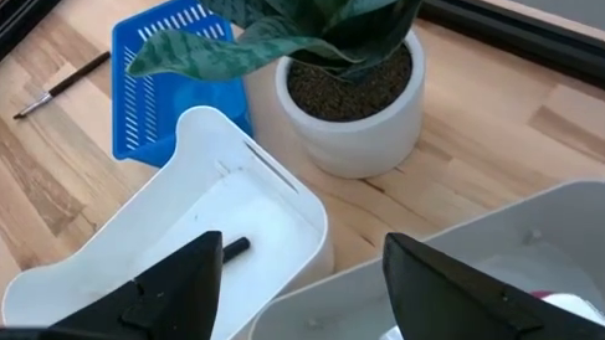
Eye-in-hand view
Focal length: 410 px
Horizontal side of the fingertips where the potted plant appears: right
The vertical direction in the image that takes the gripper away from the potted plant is down.
